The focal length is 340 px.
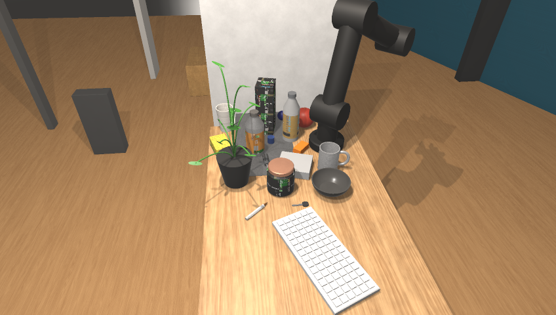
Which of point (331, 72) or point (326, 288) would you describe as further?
point (331, 72)

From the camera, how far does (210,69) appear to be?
1.540 metres

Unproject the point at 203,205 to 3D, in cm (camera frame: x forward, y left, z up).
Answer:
(201.2, 43.7, -27.9)

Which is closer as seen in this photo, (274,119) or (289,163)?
(289,163)

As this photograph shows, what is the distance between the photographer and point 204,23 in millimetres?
1417

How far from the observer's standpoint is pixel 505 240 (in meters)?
1.830

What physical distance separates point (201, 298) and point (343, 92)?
75.8 centimetres

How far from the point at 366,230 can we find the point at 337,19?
64.4 centimetres

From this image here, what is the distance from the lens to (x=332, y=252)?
87.7 centimetres

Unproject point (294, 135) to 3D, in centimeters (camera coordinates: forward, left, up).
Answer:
(127.8, -6.0, 8.2)

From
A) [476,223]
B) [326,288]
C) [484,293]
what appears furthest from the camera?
[476,223]

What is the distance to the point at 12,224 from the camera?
1.877 m

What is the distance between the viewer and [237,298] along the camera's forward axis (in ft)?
2.601

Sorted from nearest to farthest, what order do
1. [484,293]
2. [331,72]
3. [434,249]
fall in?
[331,72] < [484,293] < [434,249]

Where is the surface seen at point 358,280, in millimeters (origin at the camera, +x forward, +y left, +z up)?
(815, -191, -292)

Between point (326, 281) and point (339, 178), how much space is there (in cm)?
37.8

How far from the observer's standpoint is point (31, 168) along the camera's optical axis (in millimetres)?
2255

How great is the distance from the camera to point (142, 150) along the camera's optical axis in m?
2.429

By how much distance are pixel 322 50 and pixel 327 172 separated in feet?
2.254

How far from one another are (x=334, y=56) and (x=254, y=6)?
1.629ft

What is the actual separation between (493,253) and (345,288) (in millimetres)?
1366

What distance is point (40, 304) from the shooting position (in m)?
1.519
